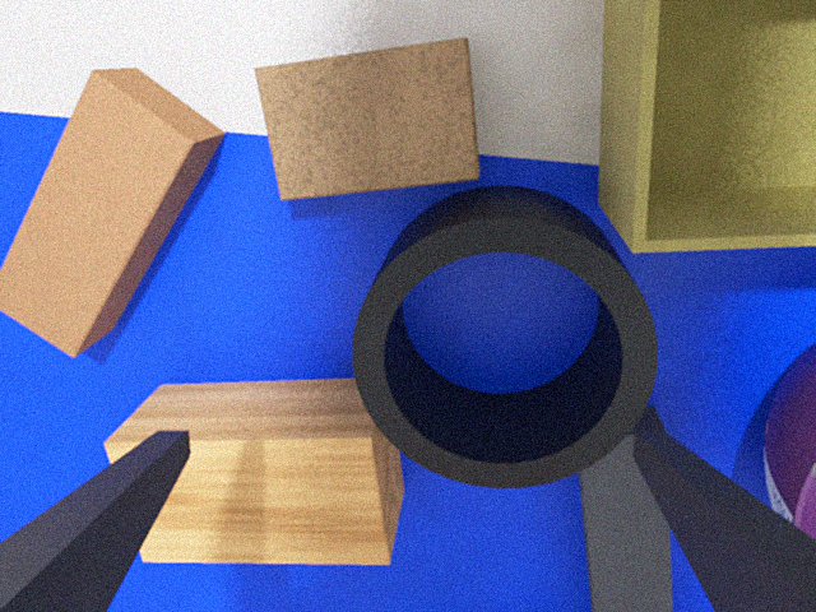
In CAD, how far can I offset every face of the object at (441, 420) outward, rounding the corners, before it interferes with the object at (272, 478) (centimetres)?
0.6
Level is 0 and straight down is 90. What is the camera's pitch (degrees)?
67
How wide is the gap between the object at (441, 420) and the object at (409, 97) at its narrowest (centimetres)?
0.7
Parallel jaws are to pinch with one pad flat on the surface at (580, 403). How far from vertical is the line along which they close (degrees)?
90
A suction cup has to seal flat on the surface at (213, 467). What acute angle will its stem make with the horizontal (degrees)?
90
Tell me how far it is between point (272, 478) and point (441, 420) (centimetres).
6.7
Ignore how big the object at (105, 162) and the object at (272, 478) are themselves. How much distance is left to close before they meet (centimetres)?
3.1
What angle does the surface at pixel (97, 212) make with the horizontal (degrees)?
0
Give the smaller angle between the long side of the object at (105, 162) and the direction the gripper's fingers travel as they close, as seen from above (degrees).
54
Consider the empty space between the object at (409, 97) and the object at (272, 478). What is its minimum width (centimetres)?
8.2
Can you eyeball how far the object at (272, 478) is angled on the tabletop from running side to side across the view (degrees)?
6
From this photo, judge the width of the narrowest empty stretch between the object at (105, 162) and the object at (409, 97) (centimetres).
2.3
